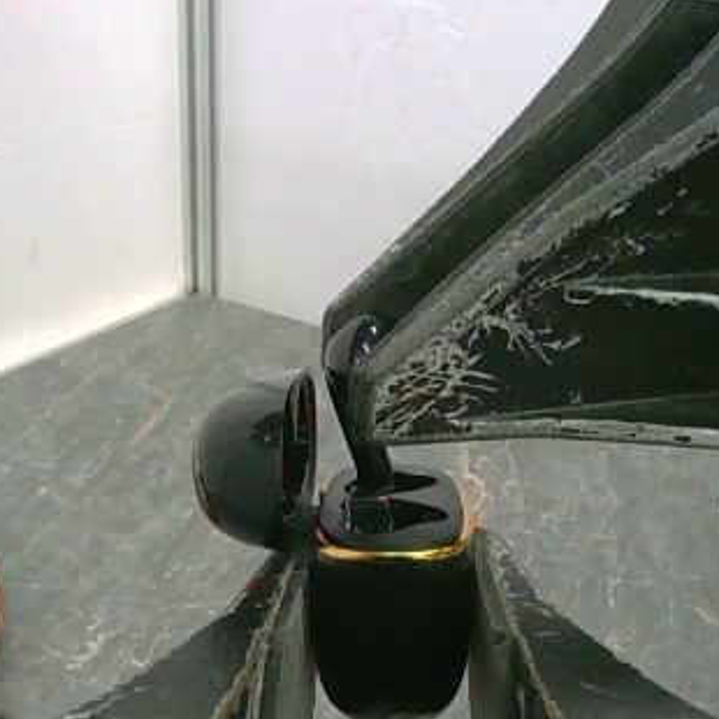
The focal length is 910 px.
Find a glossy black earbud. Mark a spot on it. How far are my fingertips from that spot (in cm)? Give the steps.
Where the fingertips would meet: pixel (397, 558), depth ≈ 14.9 cm
Glossy black earbud: pixel (258, 439), depth ≈ 11.8 cm
Forward = object depth - fingertip depth = 11.8 - 14.9 = -3.1 cm
Right of the fingertips ≈ -1.8 cm
Down from the fingertips ≈ -1.9 cm
Straight-line distance = sqrt(forward^2 + right^2 + down^2) = sqrt((-3.1)^2 + (-1.8)^2 + (-1.9)^2) = 4.1 cm
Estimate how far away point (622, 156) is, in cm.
12.7
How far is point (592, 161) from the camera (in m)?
0.131
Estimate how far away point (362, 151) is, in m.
0.868
